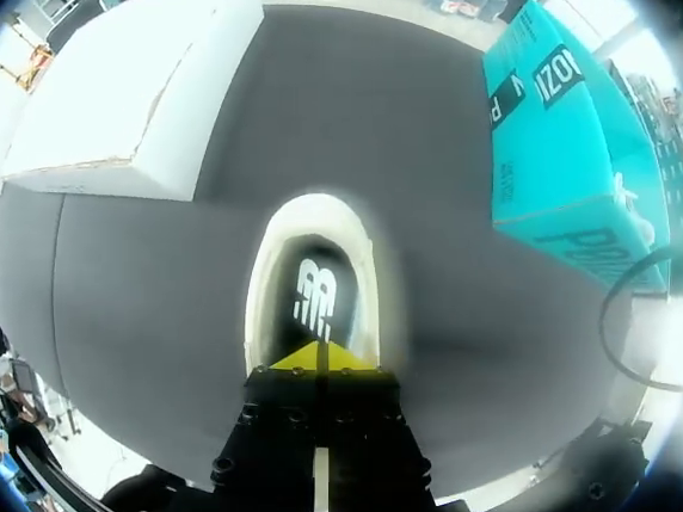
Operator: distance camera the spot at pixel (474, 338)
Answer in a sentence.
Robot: The z-distance from the camera to the spot at pixel (474, 338) is 23.5 cm.
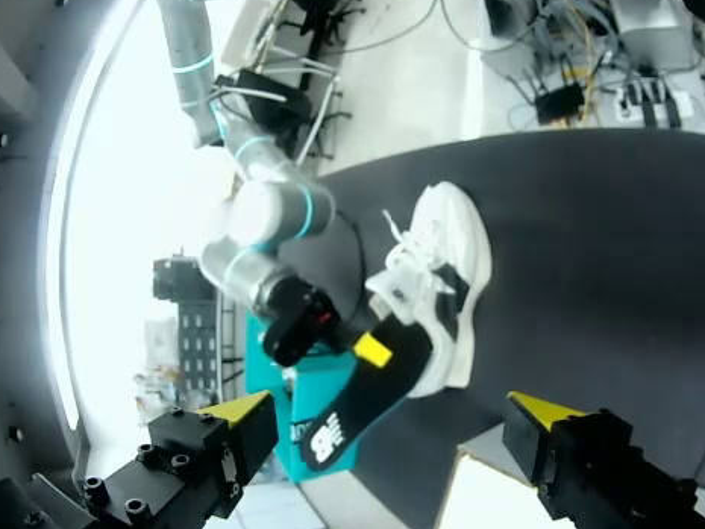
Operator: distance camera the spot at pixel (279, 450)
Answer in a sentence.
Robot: The z-distance from the camera to the spot at pixel (279, 450) is 65.3 cm.
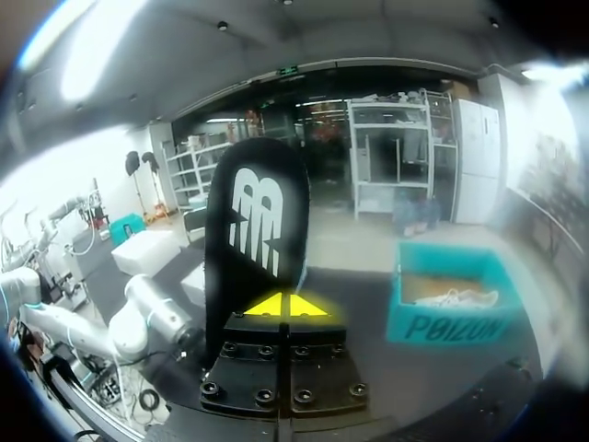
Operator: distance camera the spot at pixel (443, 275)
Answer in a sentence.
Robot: The z-distance from the camera to the spot at pixel (443, 275) is 52.0 cm.
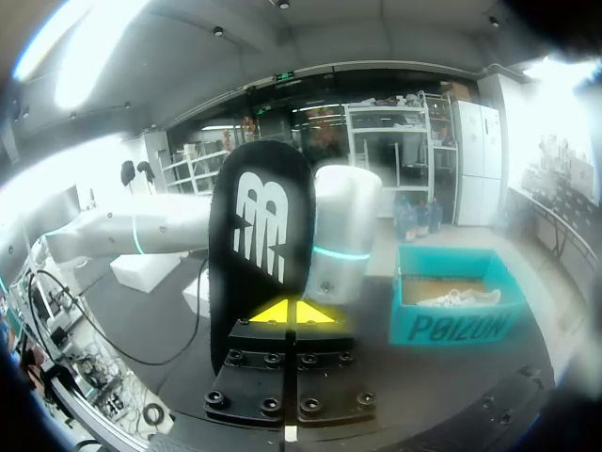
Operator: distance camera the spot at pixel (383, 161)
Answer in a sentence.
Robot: The z-distance from the camera to the spot at pixel (383, 161) is 251.8 cm.
